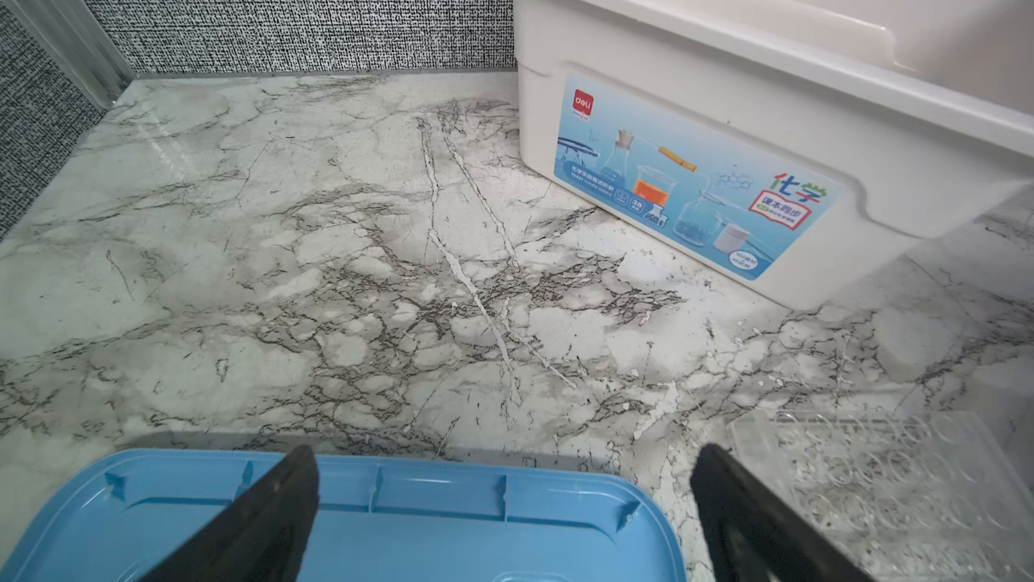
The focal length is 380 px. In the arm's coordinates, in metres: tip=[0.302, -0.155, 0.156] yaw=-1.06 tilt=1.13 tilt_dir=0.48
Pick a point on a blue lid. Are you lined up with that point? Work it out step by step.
Blue lid: at (354, 525)
Going straight down, the gripper lands at: (487, 525)
Error right in the image: about -0.072 m
Error up in the image: about 0.000 m
Image right, in the arm's axes = (cos(yaw), sin(yaw)) = (cos(-1.06), sin(-1.06)) = (0.489, -0.872)
Image up, in the arm's axes = (-sin(yaw), cos(yaw)) = (0.872, 0.489)
Move = error right * image right + error up * image up = -0.072 * (0.489, -0.872) + 0.000 * (0.872, 0.489) = (-0.035, 0.063) m
New position = tip + move = (0.302, -0.155) + (-0.035, 0.063) = (0.267, -0.092) m
Distance to move = sqrt((-0.035)^2 + 0.063^2) = 0.072 m
Lined up (within 0.02 m)? 0.072 >= 0.02, so no
